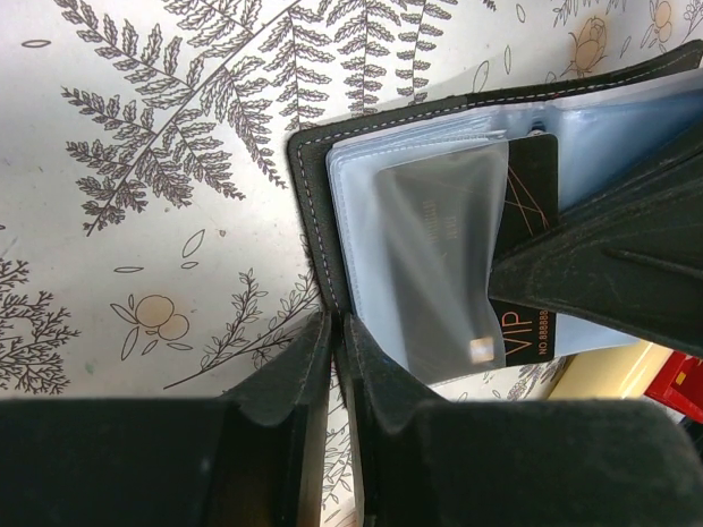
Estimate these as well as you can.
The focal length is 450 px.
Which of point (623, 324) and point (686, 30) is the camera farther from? point (686, 30)
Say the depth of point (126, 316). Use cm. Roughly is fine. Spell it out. twelve centimetres
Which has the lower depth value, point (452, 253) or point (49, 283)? point (49, 283)
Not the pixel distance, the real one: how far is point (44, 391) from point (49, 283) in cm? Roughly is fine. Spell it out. three centimetres
